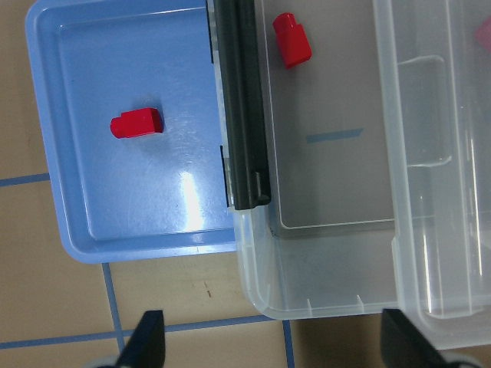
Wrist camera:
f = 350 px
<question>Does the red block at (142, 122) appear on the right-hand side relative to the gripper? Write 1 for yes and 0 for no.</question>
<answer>0</answer>
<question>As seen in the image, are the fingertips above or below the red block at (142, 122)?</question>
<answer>Below.</answer>
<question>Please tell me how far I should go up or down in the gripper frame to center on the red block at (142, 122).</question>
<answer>10.6 centimeters up.</answer>
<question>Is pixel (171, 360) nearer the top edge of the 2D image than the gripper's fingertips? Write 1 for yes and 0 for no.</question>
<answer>0.</answer>
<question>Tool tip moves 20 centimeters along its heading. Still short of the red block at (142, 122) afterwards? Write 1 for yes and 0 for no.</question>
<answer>1</answer>
